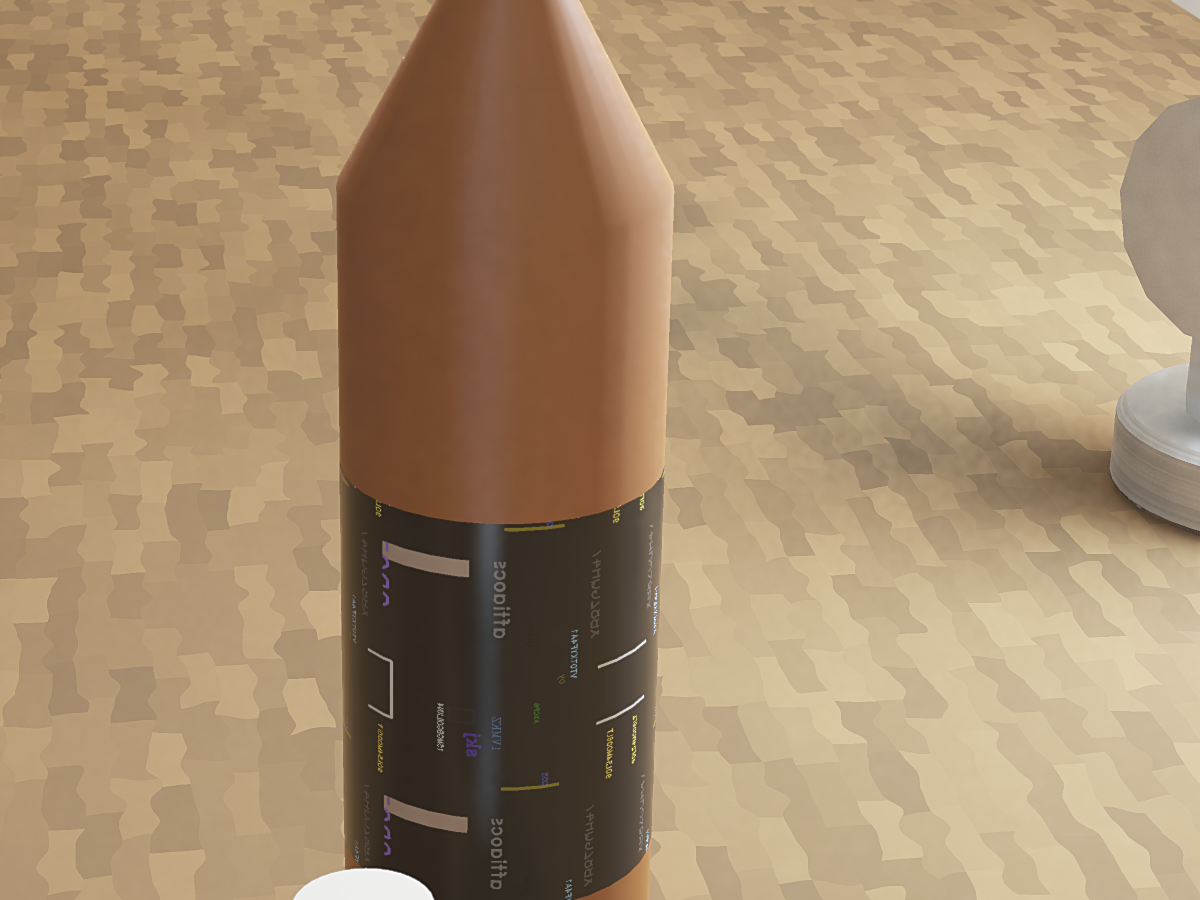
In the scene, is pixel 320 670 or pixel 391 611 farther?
pixel 320 670

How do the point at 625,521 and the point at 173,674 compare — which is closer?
the point at 625,521

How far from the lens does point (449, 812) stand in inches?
28.97

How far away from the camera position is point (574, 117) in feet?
2.23

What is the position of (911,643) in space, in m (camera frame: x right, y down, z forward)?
(0.113, 0.070, 0.994)

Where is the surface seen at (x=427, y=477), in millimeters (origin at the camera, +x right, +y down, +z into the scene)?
(-44, 7, 701)

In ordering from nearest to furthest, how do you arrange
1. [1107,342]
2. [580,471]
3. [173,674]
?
[580,471]
[173,674]
[1107,342]

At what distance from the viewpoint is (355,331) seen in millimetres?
705

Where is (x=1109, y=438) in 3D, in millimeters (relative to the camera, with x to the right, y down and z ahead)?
(221, -5, 1184)

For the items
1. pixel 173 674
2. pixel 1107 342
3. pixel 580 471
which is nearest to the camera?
pixel 580 471

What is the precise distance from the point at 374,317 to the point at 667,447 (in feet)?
1.56

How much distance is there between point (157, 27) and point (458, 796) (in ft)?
3.88

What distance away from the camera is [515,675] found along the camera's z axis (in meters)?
0.72

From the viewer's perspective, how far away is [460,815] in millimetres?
735

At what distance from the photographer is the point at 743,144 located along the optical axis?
1.60 m

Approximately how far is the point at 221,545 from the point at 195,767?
176mm

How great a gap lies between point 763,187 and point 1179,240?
1.547ft

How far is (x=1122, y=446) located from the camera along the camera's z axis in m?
1.12

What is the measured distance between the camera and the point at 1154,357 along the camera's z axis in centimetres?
128.0

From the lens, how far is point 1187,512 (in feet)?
3.56

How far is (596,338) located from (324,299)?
652mm

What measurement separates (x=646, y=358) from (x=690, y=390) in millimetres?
519
